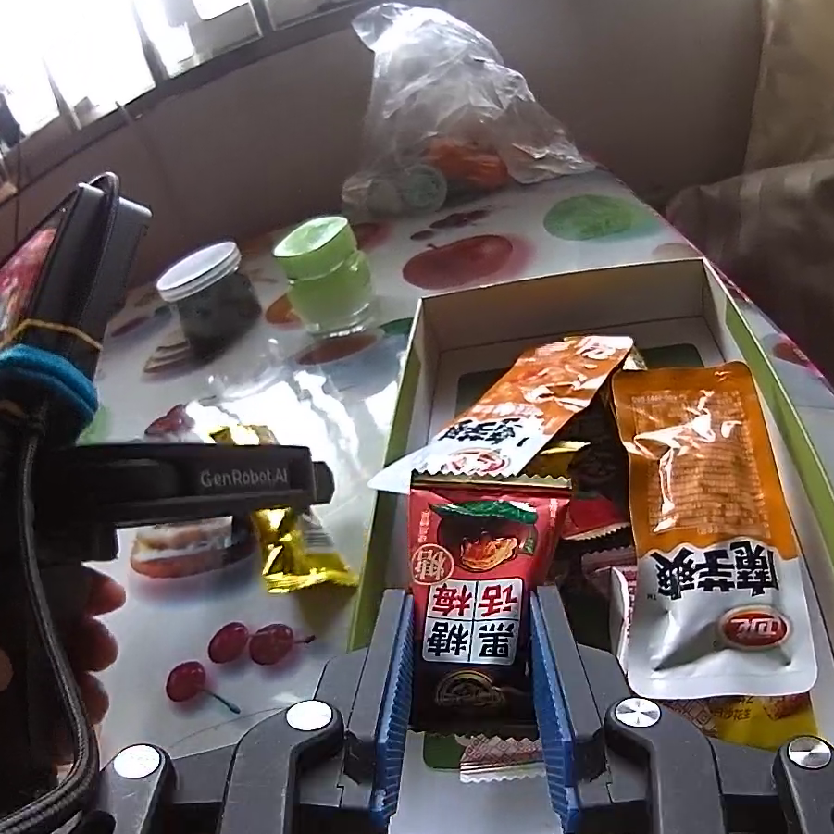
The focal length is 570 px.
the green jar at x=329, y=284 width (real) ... 0.053 metres
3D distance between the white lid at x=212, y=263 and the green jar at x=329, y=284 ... 0.109 metres
